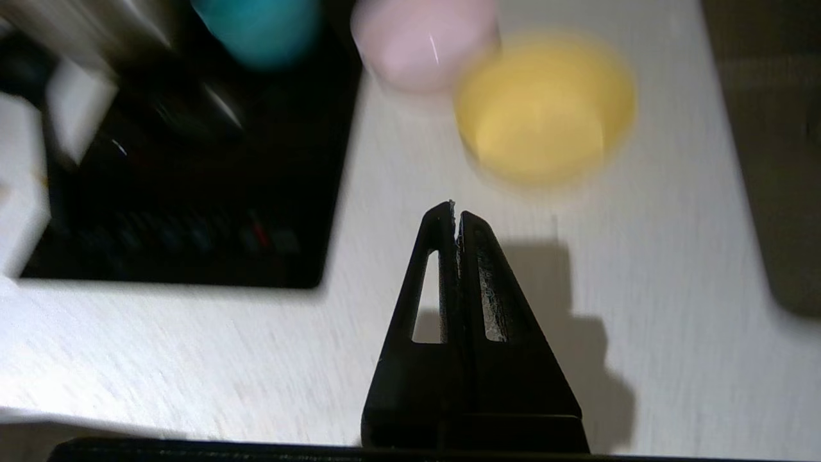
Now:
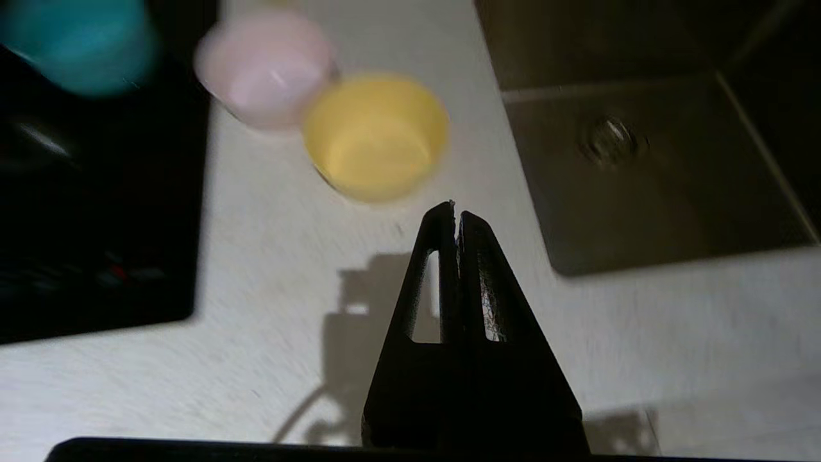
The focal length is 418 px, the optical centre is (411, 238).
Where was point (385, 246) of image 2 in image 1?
[533, 241]
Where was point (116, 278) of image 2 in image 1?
[256, 238]
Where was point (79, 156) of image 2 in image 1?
[244, 120]
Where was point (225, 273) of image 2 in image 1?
[355, 248]
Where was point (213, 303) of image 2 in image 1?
[338, 276]
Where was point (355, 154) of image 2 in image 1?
[509, 131]
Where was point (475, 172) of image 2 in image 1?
[664, 162]
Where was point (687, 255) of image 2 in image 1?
out of view
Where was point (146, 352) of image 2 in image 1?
[272, 316]
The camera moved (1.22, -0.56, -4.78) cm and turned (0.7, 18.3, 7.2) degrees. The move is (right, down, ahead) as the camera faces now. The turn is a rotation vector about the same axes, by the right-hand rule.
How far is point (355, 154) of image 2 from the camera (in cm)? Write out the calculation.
Match in image 1: (509, 131)
Lens distortion: small
Without the rotation = (509, 131) rotated by (-0.7, -18.3, -7.2) degrees = (360, 135)
Disparity in y = 135 - 154 = -19 px
Pixels from centre = 135 - 238 = -103 px
Depth = (focal length · move down - pixels from centre · move ahead) / disparity = (418 · (-0.56) - (-103) · (-4.78)) / (-19) = (-234.08 - 492.34) / (-19) = -726.42 / (-19) = 38.2 cm
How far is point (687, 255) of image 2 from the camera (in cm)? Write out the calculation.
Match in image 1: out of view, so can't triangulate
Estimated depth ≈ 59.2 cm
